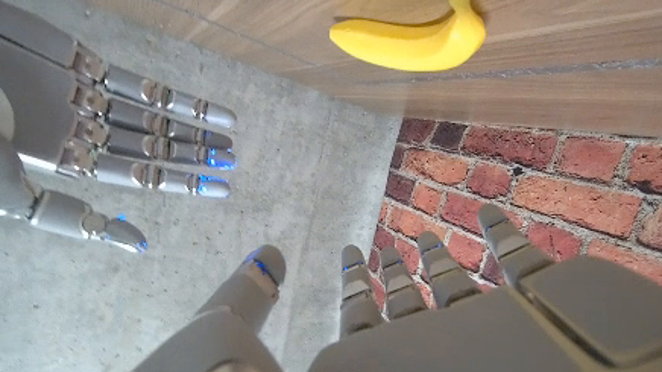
- For the log: distance between point <606, 208> and point <14, 315>? Give it in cm. Answer in JSON.
- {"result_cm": 105.3}
- What's the 3D distance point <223, 49> to point <198, 8>? Give it in cm. Answer in JSON.
- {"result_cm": 18.7}
- Now determine: point <343, 132> or point <223, 49>, which is farther from the camera? Answer in JSON.
- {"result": "point <343, 132>"}
- Of point <14, 315> and point <198, 8>, which one is farther from the camera? Answer in JSON.
- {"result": "point <14, 315>"}
